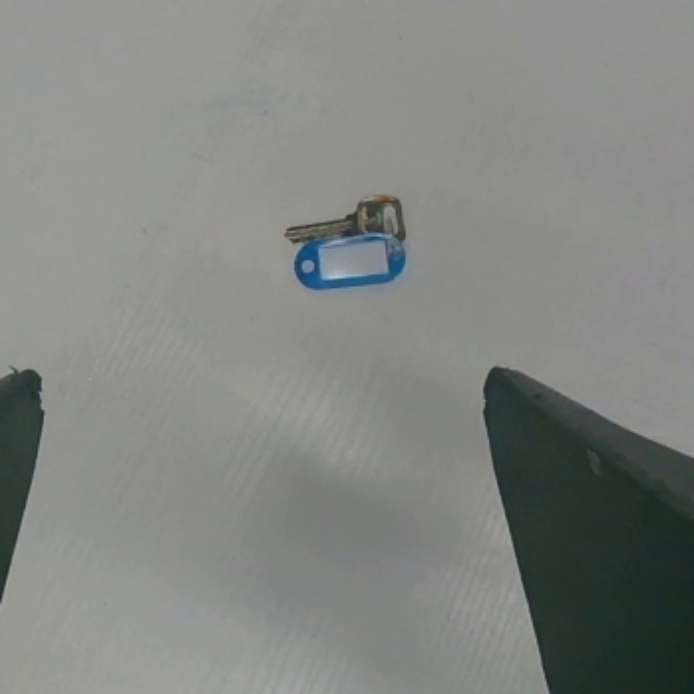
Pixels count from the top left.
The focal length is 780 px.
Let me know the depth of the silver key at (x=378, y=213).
Around 34.5 cm
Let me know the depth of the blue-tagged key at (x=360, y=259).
Around 34.1 cm
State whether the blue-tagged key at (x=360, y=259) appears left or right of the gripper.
Right
